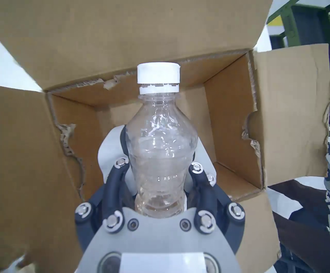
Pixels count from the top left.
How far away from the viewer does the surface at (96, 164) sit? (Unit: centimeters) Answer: 24.1
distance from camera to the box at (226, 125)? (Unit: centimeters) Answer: 27.7
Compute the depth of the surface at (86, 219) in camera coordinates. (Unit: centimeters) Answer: 6.5
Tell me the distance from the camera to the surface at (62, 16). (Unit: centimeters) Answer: 9.8
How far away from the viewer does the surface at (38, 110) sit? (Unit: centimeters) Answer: 14.4
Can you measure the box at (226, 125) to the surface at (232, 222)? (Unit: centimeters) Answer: 25.2
